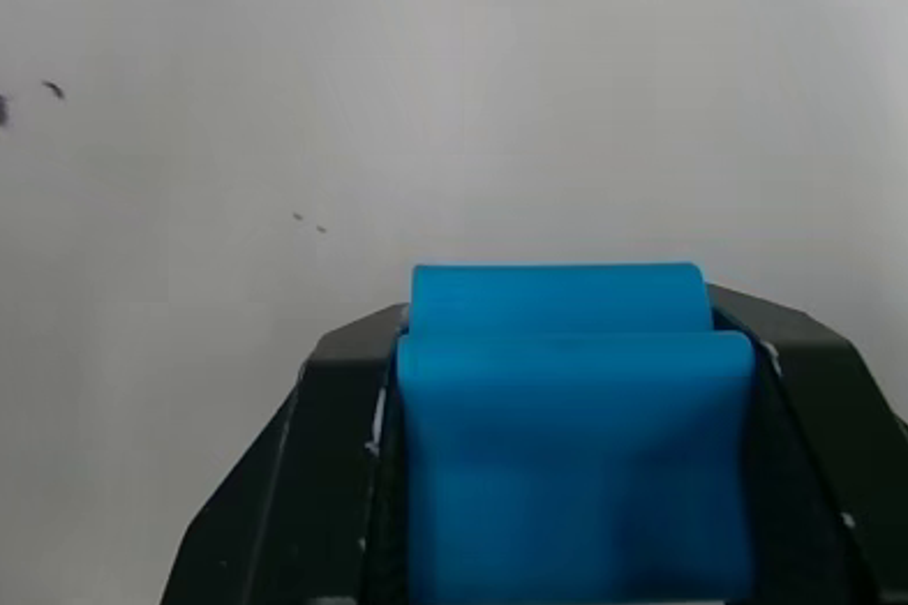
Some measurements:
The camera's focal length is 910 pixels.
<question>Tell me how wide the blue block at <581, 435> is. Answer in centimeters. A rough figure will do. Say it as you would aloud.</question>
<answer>three centimetres</answer>
